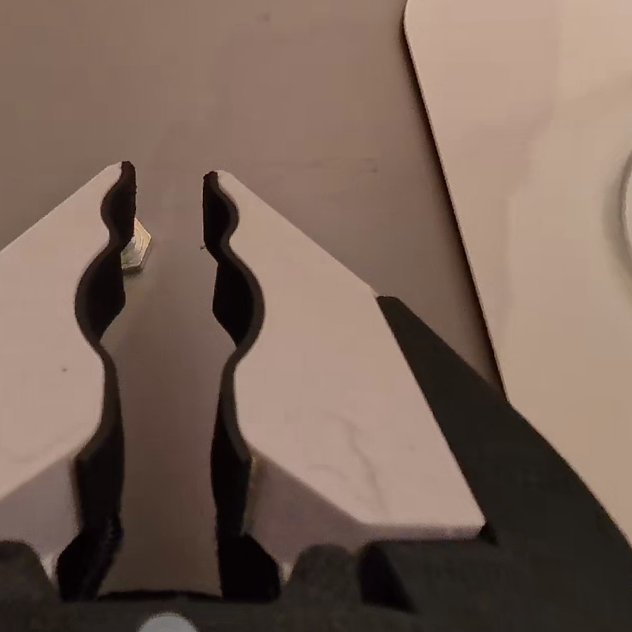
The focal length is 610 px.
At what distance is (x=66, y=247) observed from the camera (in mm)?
96

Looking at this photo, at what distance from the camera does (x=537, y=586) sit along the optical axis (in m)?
0.069

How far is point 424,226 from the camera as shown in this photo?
19.9 centimetres

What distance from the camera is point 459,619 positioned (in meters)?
0.065

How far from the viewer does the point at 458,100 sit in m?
0.205

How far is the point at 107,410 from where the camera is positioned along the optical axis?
7.4 centimetres

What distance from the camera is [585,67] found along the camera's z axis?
0.696 feet

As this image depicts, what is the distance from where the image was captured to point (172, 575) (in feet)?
0.559
